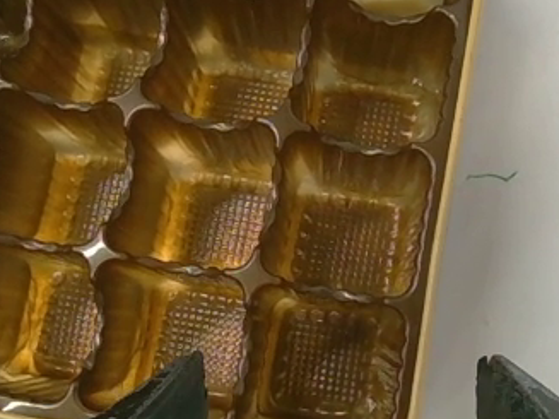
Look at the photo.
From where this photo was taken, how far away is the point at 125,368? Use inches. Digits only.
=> 9.0
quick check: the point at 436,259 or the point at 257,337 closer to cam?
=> point at 436,259
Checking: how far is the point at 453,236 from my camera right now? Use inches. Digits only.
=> 9.7
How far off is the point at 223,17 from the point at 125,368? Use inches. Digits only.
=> 4.4
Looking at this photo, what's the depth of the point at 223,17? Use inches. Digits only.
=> 9.4
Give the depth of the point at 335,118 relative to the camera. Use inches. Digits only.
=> 10.0
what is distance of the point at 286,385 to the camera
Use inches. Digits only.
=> 9.1
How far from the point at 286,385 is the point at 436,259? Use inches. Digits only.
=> 2.9
